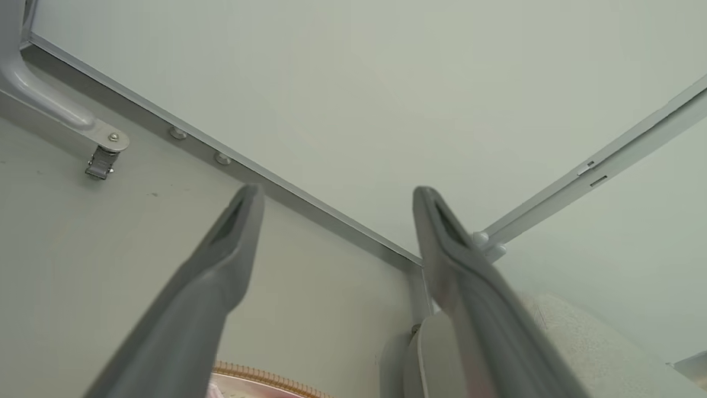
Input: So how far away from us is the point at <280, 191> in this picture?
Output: 33.0 in, roughly.
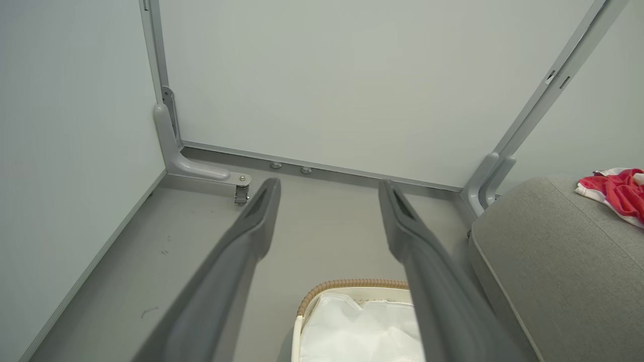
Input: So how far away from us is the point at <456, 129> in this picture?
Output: 28.2 in, roughly.
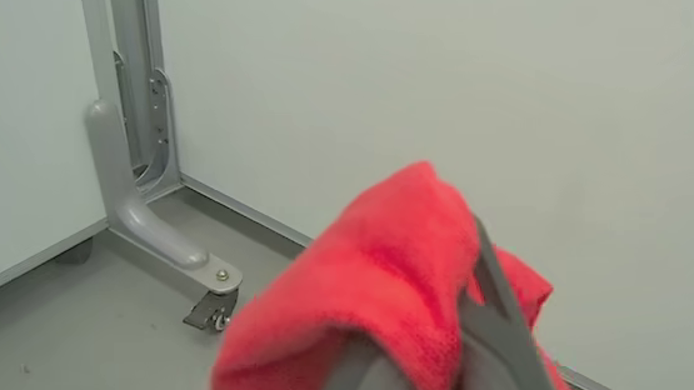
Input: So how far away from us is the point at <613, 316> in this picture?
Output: 24.7 in, roughly.
